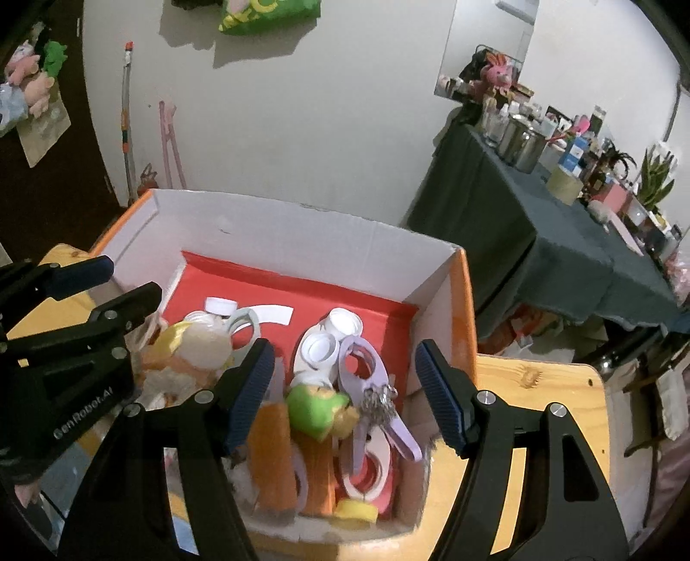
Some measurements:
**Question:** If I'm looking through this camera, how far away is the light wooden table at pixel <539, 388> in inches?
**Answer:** ~9.3 inches.

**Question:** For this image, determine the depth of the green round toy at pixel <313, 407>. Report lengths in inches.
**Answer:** ~5.8 inches.

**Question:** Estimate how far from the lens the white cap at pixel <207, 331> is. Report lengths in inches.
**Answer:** ~7.2 inches.

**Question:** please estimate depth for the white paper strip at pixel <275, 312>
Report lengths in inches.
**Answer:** ~10.1 inches.

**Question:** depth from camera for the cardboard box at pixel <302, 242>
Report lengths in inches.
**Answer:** ~8.7 inches.

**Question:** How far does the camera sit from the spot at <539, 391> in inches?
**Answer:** ~9.2 inches.

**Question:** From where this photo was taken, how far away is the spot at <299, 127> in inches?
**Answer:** ~36.1 inches.

